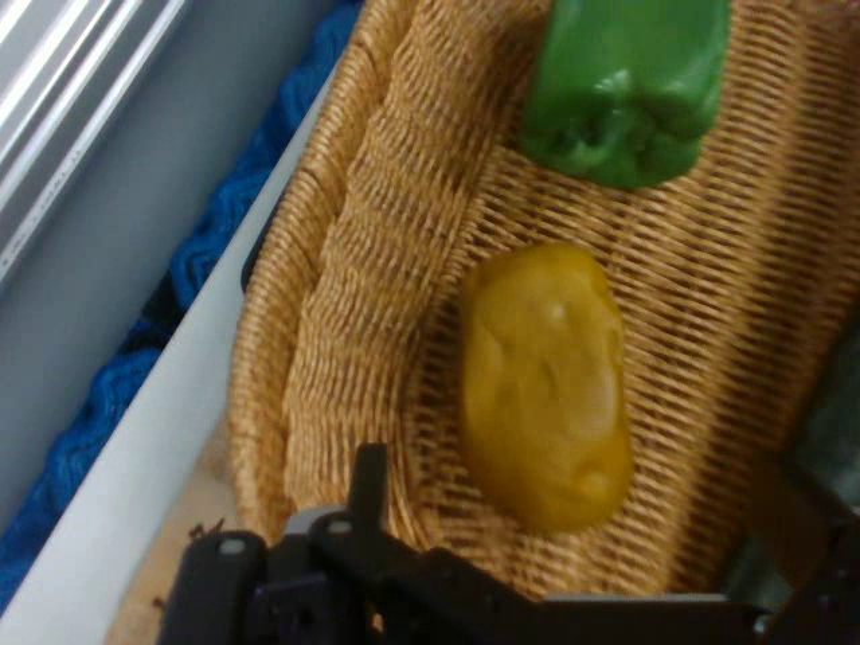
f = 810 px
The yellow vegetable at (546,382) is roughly 0.050m across.
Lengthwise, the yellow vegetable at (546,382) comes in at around 0.093m.
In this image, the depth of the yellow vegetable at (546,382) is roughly 0.246m.
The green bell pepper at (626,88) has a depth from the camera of 0.264m.
